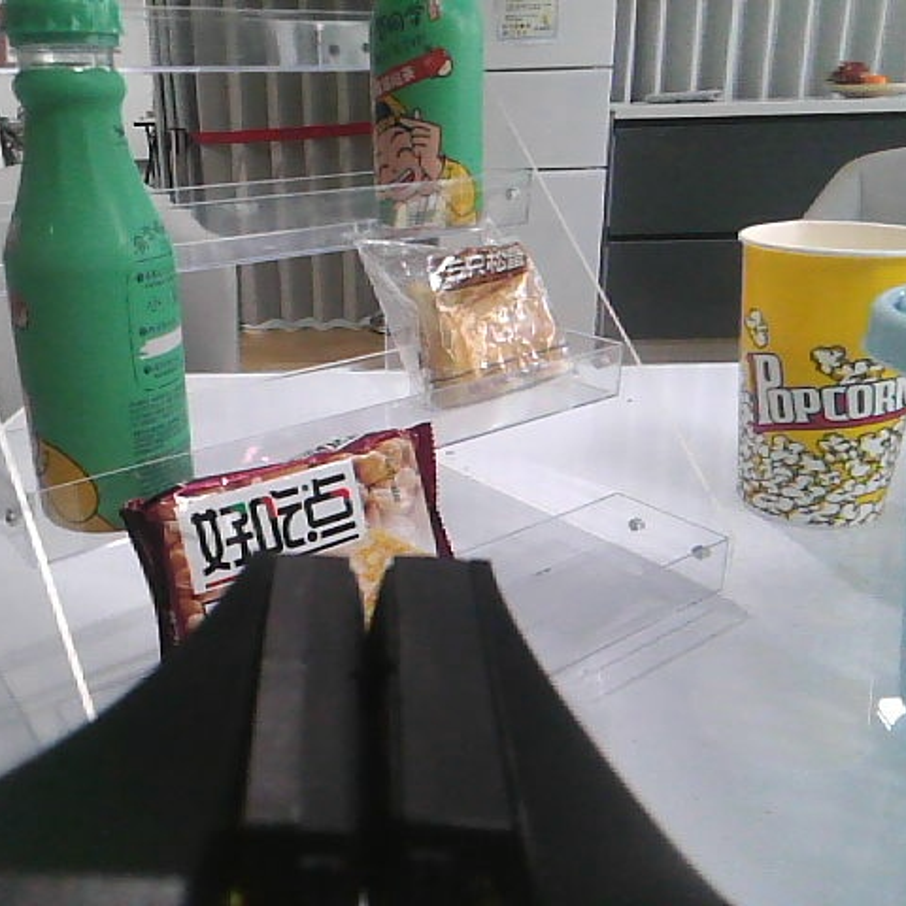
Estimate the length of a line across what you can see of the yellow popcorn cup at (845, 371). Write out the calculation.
Actual span ≈ 19.5 cm
Edge pixels: (840, 526), (850, 222)
Span in pixels = √((850 - 840)² + (526 - 222)²) = 304 px
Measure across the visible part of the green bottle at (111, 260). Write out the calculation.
Actual span ≈ 6.5 cm
Edge pixels: (4, 271), (175, 254)
Span in pixels = √((175 - 4)² + (271 - 254)²) = 172 px
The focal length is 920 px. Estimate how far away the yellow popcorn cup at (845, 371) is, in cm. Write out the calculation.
Distance from the camera = focal length · actual span / span in pixels = 920 · 19.5 / 304 = 59.0 cm
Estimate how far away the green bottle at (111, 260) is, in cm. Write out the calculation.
Distance from the camera = focal length · actual span / span in pixels = 920 · 6.5 / 172 = 34.8 cm
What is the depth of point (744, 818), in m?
0.360
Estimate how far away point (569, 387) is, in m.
0.523
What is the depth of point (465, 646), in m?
0.094
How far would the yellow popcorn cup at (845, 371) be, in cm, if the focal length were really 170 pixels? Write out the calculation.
Distance from the camera = focal length · actual span / span in pixels = 170 · 19.5 / 304 = 10.9 cm
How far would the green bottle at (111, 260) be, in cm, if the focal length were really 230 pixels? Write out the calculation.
Distance from the camera = focal length · actual span / span in pixels = 230 · 6.5 / 172 = 8.7 cm
